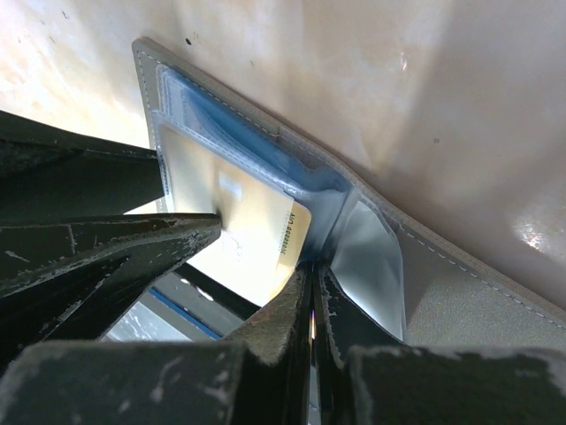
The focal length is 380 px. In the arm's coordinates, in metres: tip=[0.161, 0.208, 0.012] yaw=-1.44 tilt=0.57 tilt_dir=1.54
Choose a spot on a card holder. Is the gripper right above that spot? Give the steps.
Card holder: pixel (434, 296)
Going straight down, the gripper lands at: (318, 262)
Gap right in the image: about 0.045 m
Gap up in the image: about 0.022 m (measured parallel to the ground, though from here the point appears below the landing spot)
Image right, in the arm's axes = (cos(yaw), sin(yaw)) = (cos(-1.44), sin(-1.44)) = (0.130, -0.991)
Image up, in the arm's axes = (-sin(yaw), cos(yaw)) = (0.991, 0.130)
Move = gap right * image right + gap up * image up = 0.045 * (0.130, -0.991) + 0.022 * (0.991, 0.130) = (0.028, -0.042) m
New position = tip + move = (0.161, 0.208) + (0.028, -0.042) = (0.189, 0.166) m
Distance to move = sqrt(0.028^2 + (-0.042)^2) = 0.050 m
Lined up (within 0.02 m)? 0.050 >= 0.02, so no
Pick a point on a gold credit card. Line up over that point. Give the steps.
Gold credit card: pixel (249, 260)
Going straight down, the gripper lands at: (318, 262)
Gap right in the image: about -0.028 m
Gap up in the image: about -0.007 m
Image right, in the arm's axes = (cos(yaw), sin(yaw)) = (cos(-1.44), sin(-1.44)) = (0.130, -0.991)
Image up, in the arm's axes = (-sin(yaw), cos(yaw)) = (0.991, 0.130)
Move = gap right * image right + gap up * image up = -0.028 * (0.130, -0.991) + (-0.007) * (0.991, 0.130) = (-0.011, 0.027) m
New position = tip + move = (0.161, 0.208) + (-0.011, 0.027) = (0.150, 0.235) m
Distance to move = sqrt((-0.011)^2 + 0.027^2) = 0.029 m
Lined up already (within 0.02 m)? 0.029 >= 0.02, so no
